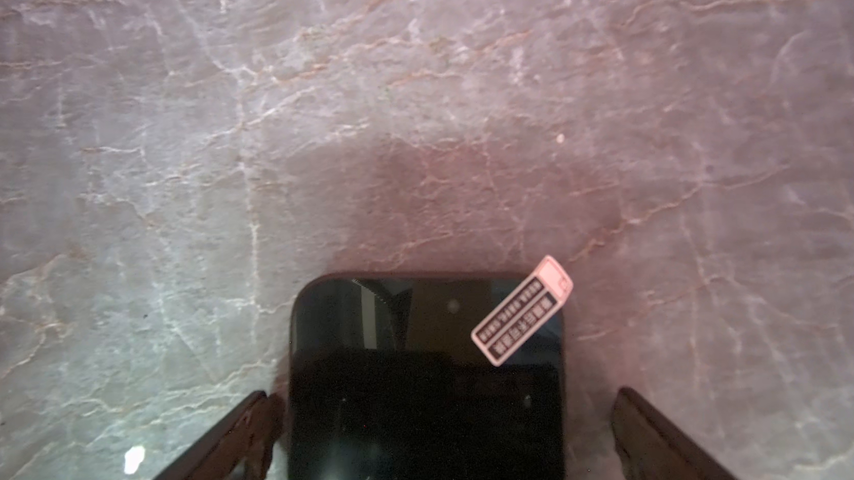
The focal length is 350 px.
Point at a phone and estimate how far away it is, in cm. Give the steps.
Pixel: (427, 434)
Endpoints: (288, 404), (562, 404)
Size in pixels = 562 − 288 = 274 px
Real size ≈ 7.1 cm
Distance from the camera = focal length × real size ÷ size in pixels = 350 × 7.1 ÷ 274 = 9.1 cm
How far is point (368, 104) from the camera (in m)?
0.104
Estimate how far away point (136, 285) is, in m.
0.102
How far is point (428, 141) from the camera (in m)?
0.103
